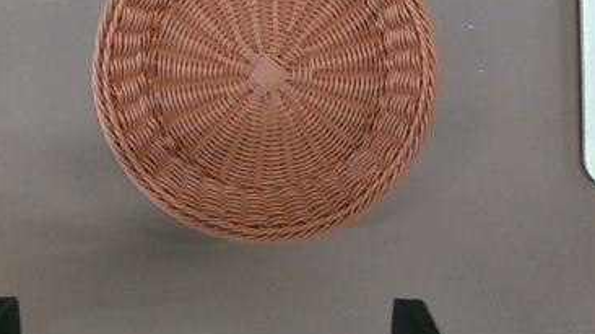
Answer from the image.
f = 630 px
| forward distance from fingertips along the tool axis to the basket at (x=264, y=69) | 42.2 cm |
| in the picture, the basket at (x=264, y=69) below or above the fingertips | above |
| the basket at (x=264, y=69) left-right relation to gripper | right |
